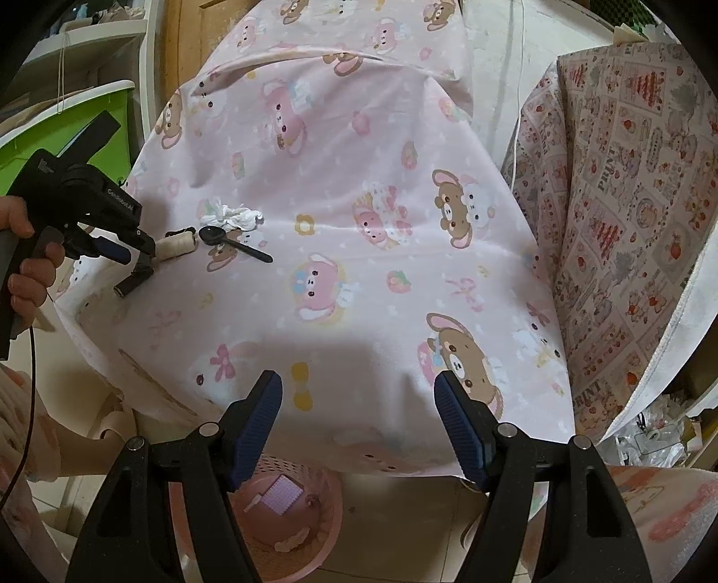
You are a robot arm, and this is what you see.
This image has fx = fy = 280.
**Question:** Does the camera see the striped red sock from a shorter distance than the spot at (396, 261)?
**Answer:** I can't see the striped red sock here.

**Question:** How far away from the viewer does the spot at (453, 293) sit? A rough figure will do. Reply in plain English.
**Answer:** The distance from the camera to the spot at (453, 293) comes out to 23 cm.

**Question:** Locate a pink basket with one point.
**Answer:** (287, 507)

